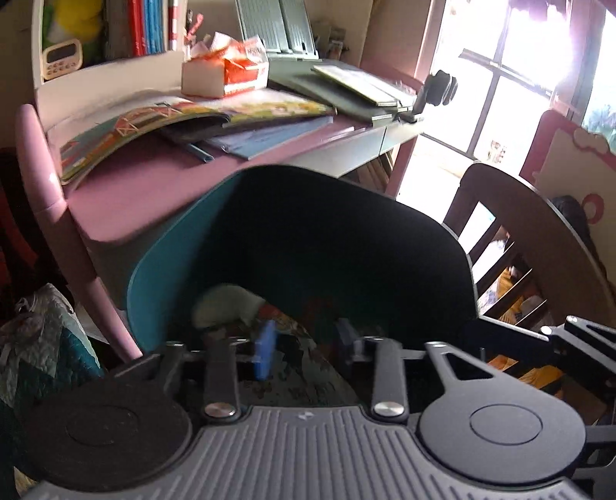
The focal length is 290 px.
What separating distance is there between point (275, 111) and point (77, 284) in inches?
12.34

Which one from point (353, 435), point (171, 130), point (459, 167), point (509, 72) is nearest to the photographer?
point (353, 435)

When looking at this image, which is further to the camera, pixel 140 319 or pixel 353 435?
pixel 140 319

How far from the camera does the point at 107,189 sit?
0.204 metres

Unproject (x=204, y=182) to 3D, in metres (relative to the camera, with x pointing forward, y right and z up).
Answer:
(0.234, -0.087, 0.062)

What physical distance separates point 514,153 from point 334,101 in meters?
2.467

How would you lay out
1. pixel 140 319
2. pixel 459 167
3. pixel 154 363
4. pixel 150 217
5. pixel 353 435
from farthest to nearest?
pixel 459 167 → pixel 150 217 → pixel 140 319 → pixel 154 363 → pixel 353 435

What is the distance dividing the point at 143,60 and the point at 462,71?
2.516 m

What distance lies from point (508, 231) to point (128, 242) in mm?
442

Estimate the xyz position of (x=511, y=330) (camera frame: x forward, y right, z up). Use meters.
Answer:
(0.128, 0.116, -0.043)

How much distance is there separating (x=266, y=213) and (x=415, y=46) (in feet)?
3.467

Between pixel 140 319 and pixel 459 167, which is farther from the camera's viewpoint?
pixel 459 167

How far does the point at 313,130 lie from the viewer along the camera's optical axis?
1.175ft

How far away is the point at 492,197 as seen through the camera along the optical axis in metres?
0.358

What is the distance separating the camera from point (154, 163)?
24.2cm

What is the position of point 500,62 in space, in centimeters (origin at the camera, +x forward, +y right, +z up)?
(156.7, 162.3, 159.4)

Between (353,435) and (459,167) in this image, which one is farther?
(459,167)

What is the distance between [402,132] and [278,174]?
1.585ft

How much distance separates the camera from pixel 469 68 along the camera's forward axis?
5.845 ft

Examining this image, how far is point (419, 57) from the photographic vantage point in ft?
2.849

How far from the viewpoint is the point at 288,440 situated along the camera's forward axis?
49 mm

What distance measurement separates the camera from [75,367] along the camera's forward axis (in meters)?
0.390

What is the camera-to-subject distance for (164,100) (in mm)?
290
